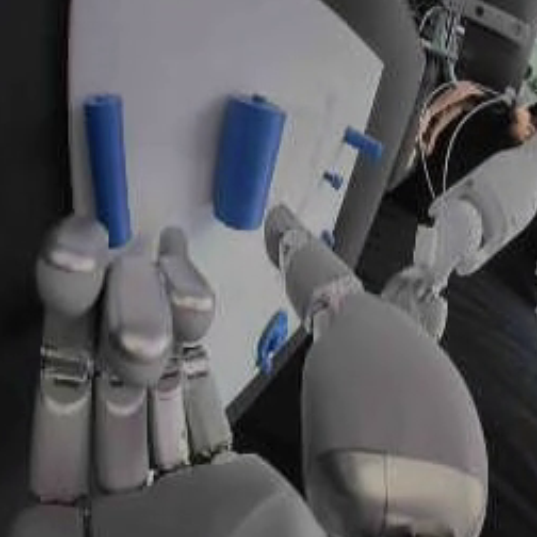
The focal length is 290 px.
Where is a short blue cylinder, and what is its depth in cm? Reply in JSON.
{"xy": [250, 139], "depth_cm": 13.7}
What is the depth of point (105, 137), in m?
0.093
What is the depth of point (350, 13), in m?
0.204
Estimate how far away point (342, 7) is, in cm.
19.0
